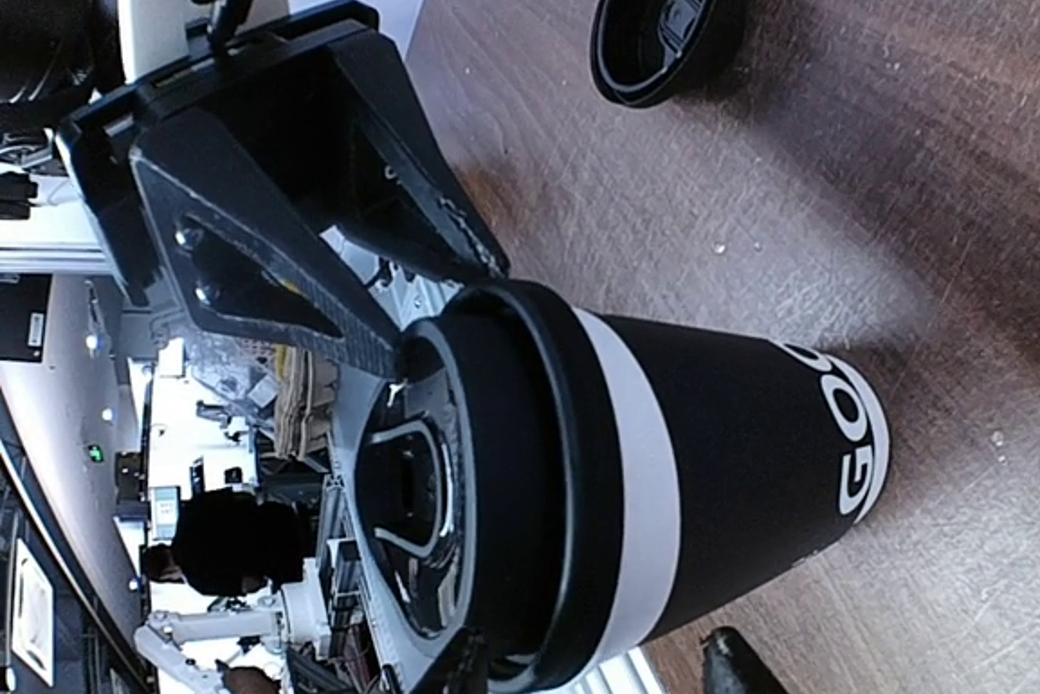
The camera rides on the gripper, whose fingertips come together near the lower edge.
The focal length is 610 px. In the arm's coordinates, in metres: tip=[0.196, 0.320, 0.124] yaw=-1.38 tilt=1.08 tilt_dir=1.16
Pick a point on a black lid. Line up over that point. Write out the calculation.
Black lid: pixel (671, 11)
Going straight down, the gripper lands at: (595, 660)
Offset right in the image ≈ -0.081 m (measured parallel to the ground, though from here the point appears right of the landing spot)
Offset up in the image ≈ 0.204 m
Image right, in the arm's axes = (cos(yaw), sin(yaw)) = (cos(-1.38), sin(-1.38)) = (0.190, -0.982)
Image up, in the arm's axes = (-sin(yaw), cos(yaw)) = (0.982, 0.190)
Move = offset right * image right + offset up * image up = -0.081 * (0.190, -0.982) + 0.204 * (0.982, 0.190) = (0.185, 0.118) m
New position = tip + move = (0.196, 0.320) + (0.185, 0.118) = (0.381, 0.438) m
Length of the move = sqrt(0.185^2 + 0.118^2) = 0.219 m
Lined up already (within 0.02 m)? 0.219 >= 0.02, so no
